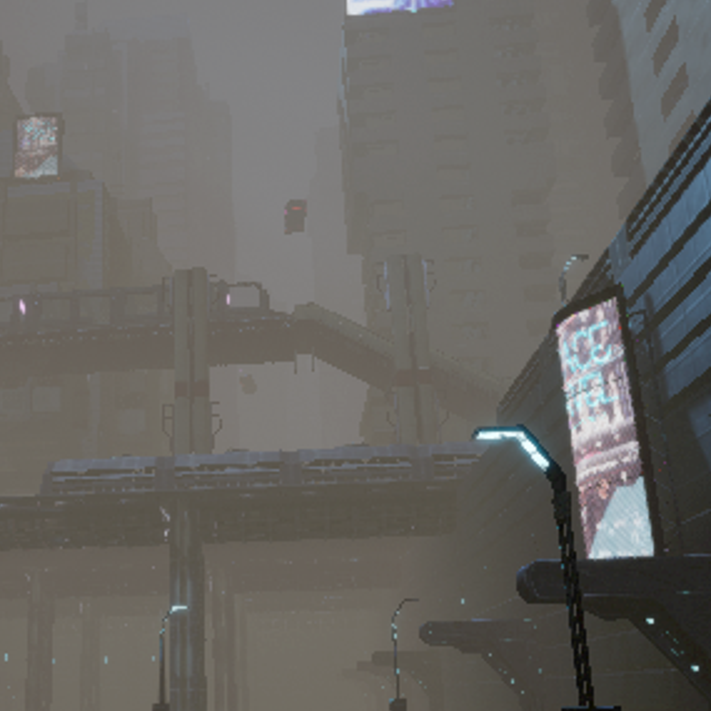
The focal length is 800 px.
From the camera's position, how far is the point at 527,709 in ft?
81.7

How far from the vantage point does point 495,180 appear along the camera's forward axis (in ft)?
247

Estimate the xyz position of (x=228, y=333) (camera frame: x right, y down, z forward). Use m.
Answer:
(-8.84, -1.32, 54.43)

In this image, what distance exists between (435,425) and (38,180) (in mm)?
45543

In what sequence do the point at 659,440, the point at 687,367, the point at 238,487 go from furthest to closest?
the point at 238,487
the point at 659,440
the point at 687,367

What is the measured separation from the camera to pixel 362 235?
7934 centimetres

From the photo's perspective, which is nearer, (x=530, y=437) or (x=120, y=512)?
(x=530, y=437)

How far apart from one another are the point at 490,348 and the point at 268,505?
118 feet

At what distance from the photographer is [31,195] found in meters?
72.1

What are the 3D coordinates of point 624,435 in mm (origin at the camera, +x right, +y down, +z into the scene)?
(6007, 2009, 19675)

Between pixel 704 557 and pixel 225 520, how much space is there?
82.4ft

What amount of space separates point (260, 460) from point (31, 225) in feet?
144

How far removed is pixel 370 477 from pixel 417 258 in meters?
21.1

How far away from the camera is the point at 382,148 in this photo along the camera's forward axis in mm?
76773

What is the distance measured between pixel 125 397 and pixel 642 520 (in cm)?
5556

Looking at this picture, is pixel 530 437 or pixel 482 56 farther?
pixel 482 56

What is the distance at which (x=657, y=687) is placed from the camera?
57.9 ft

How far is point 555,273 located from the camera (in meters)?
72.1

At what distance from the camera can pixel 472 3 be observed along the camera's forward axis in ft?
272

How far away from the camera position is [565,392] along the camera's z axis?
23.7 m

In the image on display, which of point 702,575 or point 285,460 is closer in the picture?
point 702,575

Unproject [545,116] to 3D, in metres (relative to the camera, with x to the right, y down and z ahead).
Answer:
(15.51, -19.91, 78.28)

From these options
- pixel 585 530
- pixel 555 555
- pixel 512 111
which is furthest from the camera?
pixel 512 111
